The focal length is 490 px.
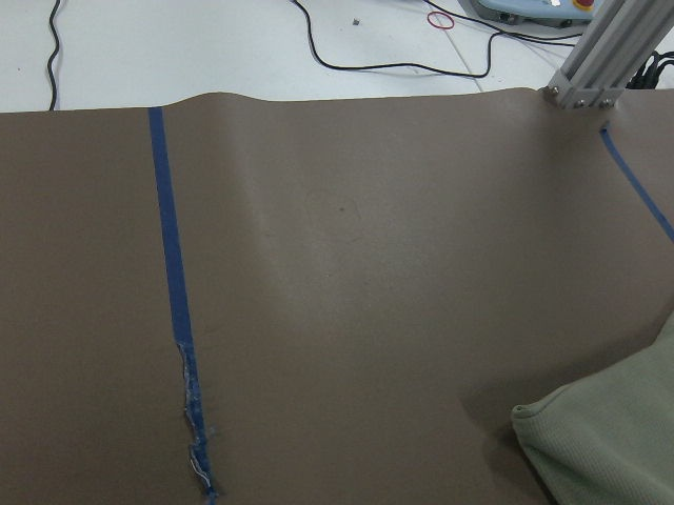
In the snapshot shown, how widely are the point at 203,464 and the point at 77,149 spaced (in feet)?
0.764

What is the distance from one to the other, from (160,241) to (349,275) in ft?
0.409

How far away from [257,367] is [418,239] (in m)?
0.149

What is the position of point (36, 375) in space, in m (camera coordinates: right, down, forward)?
(-0.160, 0.064, 0.259)

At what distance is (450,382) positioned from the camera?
0.300 m

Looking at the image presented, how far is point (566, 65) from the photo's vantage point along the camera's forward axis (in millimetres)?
453

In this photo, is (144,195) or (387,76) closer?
(144,195)

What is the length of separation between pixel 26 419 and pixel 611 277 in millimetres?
391

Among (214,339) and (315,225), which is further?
(315,225)

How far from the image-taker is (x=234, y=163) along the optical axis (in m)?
0.363

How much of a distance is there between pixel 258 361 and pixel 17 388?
12.5cm

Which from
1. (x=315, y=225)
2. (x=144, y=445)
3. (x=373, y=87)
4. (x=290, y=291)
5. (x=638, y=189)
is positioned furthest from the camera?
(x=373, y=87)

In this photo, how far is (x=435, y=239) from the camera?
1.179ft

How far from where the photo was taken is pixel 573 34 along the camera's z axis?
76.9 cm

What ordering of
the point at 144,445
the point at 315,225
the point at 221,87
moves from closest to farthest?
the point at 144,445, the point at 315,225, the point at 221,87

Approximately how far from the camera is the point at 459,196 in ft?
1.272

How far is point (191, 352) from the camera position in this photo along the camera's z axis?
0.281m

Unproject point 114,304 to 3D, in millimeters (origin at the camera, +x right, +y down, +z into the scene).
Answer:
(-131, 29, 288)

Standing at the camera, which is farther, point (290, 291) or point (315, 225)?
point (315, 225)

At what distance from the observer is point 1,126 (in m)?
0.341

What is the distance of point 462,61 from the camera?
2.219 feet

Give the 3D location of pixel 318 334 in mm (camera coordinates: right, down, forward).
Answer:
(-12, 49, 302)

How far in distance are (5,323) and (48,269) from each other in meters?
0.038
